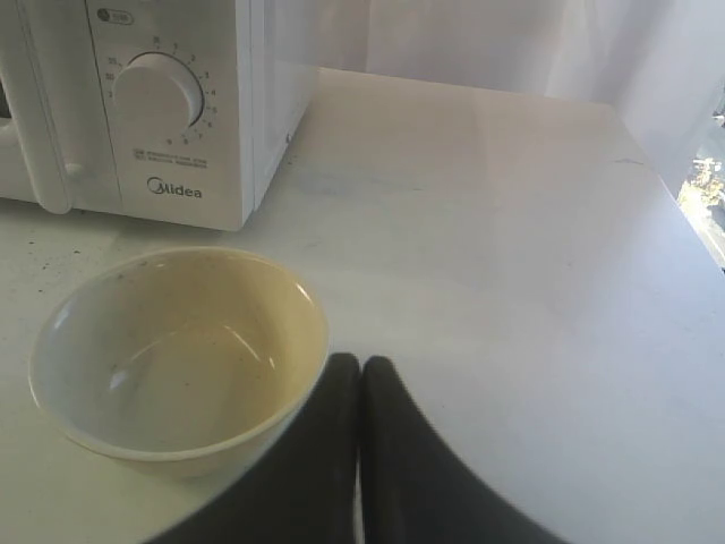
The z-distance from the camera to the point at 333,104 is 62.1 centimeters.
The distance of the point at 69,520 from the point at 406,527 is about 23.0 centimeters.
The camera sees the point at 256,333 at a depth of 31.7 centimeters.
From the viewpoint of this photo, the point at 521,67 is 76.1 centimeters away.
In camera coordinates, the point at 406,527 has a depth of 6.1 centimeters.
